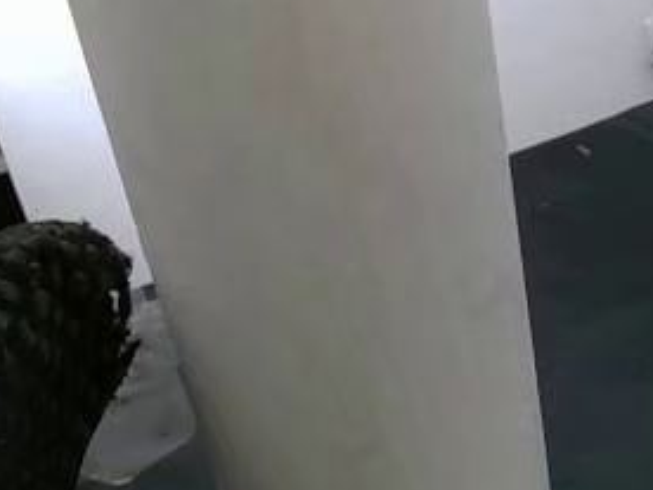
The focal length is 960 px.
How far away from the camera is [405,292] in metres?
0.083

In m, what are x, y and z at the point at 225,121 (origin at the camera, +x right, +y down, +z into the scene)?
(-0.008, -0.010, 0.077)

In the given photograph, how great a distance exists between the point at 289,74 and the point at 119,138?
2.2 cm

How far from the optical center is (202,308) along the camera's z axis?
3.50 inches

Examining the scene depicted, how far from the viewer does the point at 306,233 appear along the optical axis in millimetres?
80

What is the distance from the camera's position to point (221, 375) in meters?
0.091

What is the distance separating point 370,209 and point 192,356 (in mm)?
26

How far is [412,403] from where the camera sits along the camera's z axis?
87mm

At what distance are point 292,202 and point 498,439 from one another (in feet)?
0.106

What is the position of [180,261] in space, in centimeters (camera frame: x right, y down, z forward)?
(-1.4, 0.1, 8.8)

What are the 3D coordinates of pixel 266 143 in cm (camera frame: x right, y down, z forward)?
(-0.5, -0.8, 7.7)

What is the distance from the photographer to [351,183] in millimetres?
78

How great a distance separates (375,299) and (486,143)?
0.68 inches

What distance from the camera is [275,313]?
85 mm

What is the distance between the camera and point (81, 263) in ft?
0.277

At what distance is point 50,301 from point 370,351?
28 millimetres

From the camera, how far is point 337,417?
8.7 centimetres
